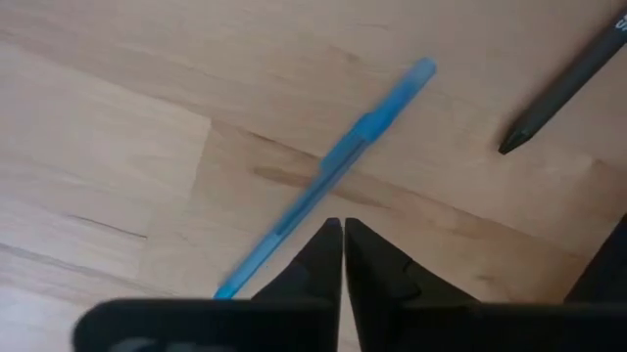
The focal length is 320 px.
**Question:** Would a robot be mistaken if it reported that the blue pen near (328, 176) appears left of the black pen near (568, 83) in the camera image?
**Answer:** no

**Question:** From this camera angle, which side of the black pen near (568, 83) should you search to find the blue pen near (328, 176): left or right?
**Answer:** left

